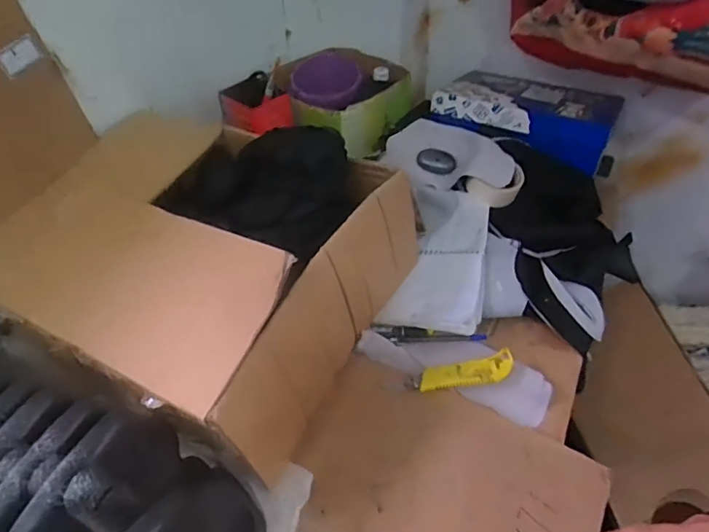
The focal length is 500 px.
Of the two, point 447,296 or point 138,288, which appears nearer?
point 138,288

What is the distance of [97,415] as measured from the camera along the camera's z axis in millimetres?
449

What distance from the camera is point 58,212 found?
0.69m

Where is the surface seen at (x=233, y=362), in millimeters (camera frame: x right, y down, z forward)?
(-122, 97, 499)

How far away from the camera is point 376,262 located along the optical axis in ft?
2.41

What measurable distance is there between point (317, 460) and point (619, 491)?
746mm

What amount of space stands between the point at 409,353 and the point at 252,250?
1.004ft

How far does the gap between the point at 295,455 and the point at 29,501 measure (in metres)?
0.31

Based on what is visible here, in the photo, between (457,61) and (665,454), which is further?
(457,61)

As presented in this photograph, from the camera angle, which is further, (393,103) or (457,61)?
(457,61)

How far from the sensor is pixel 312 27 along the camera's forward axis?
4.172ft

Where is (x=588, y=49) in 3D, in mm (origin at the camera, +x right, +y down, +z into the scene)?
(451, -417, 957)

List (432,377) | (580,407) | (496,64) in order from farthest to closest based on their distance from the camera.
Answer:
(496,64) > (580,407) > (432,377)

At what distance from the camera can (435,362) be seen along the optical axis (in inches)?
28.89

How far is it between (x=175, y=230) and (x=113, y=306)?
11.7 cm

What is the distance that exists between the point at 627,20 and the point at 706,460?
80.3 centimetres

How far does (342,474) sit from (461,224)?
18.35 inches

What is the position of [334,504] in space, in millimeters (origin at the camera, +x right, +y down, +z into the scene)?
(-24, 283, 589)

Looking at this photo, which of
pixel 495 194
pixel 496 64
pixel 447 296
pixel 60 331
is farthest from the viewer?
pixel 496 64

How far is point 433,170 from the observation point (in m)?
0.95

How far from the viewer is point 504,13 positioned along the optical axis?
43.26 inches

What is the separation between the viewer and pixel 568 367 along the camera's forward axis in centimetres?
74.3

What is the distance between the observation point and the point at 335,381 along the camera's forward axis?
2.302 feet
